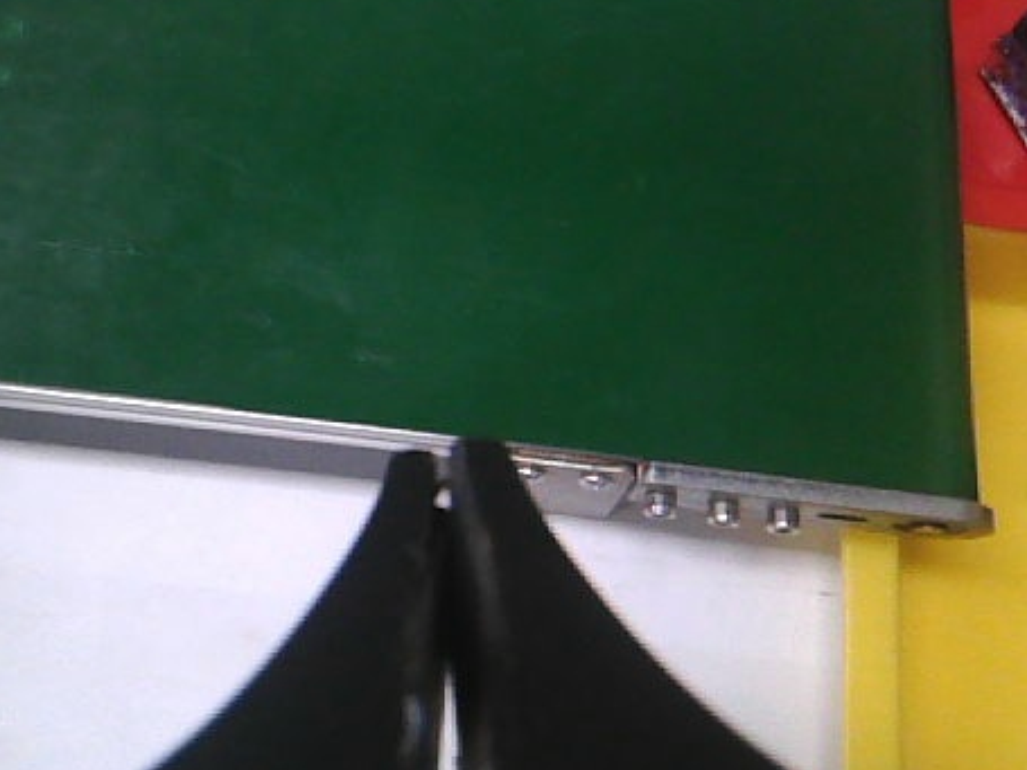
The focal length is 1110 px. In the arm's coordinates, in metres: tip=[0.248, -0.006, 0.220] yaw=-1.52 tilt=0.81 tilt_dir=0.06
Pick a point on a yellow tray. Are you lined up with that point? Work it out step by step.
Yellow tray: at (1001, 683)
Going straight down, the gripper lands at: (482, 653)
Offset right in the image ~ 0.136 m
Offset up in the image ~ -0.004 m
Image right, in the arm's axes = (cos(yaw), sin(yaw)) = (cos(-1.52), sin(-1.52)) = (0.051, -0.999)
Image up, in the arm's axes = (-sin(yaw), cos(yaw)) = (0.999, 0.051)
Move = offset right * image right + offset up * image up = 0.136 * (0.051, -0.999) + (-0.004) * (0.999, 0.051) = (0.003, -0.136) m
Goal = tip + move = (0.248, -0.006) + (0.003, -0.136) = (0.251, -0.142) m
Distance to move = sqrt(0.003**2 + (-0.136)**2) = 0.136 m
Lined up (within 0.02 m)? 0.136 >= 0.02, so no
